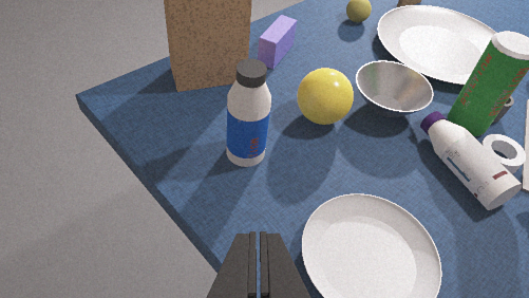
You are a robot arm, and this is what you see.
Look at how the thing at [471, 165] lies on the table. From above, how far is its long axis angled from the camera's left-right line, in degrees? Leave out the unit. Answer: 66
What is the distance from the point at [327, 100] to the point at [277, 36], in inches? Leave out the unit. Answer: 6.0
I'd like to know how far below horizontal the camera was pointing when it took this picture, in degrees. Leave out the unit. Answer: 49
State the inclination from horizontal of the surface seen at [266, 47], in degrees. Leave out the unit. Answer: 89
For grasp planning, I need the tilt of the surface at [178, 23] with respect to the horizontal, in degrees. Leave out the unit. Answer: 90
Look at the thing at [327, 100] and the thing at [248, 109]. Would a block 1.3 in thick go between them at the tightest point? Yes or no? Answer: Yes.
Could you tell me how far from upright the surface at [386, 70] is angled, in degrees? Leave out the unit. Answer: 33
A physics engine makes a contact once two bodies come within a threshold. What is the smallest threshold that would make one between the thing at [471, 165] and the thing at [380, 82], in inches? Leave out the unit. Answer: 0.4
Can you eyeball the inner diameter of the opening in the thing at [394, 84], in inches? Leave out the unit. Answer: 3.9
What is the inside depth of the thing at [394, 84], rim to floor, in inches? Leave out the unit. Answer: 1.5
